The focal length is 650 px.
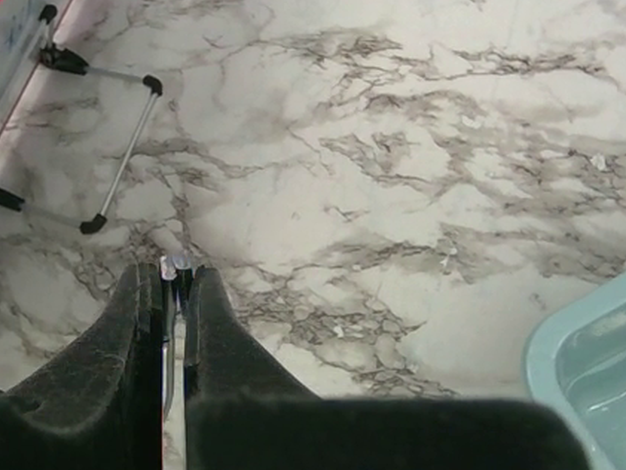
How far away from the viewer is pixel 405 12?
54.1 cm

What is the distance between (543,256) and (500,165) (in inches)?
2.77

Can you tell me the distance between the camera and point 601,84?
1.568 feet

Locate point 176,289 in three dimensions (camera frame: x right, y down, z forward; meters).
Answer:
(-0.027, 0.011, 0.124)

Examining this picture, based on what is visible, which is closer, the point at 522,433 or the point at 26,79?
the point at 522,433

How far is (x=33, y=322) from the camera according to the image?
1.748 ft

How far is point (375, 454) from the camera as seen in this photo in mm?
34

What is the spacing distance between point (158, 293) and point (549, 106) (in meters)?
0.423

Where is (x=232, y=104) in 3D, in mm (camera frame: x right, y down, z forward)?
(-71, -113, 555)

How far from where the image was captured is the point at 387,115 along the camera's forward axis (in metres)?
0.513

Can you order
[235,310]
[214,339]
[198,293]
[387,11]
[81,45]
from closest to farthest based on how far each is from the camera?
[214,339] < [198,293] < [235,310] < [387,11] < [81,45]

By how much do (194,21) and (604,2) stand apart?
1.117 ft

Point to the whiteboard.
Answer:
[12, 24]

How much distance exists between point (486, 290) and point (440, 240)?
0.150 feet

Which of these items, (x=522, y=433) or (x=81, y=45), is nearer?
(x=522, y=433)

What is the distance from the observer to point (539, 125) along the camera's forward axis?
1.571 ft

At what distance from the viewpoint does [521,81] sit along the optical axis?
0.494m

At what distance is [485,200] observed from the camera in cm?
47.1
